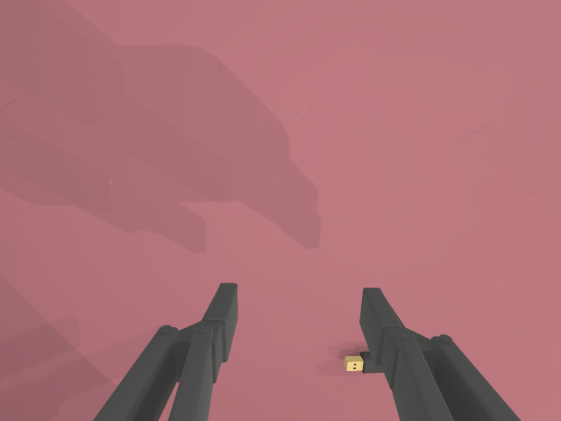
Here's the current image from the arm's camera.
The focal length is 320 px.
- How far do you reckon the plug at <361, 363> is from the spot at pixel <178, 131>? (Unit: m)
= 0.204
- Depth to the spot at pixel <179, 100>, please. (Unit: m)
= 0.185
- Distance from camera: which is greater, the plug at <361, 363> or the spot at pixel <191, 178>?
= plug at <361, 363>
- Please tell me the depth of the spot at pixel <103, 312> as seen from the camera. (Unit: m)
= 0.219
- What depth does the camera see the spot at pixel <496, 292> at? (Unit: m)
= 0.238
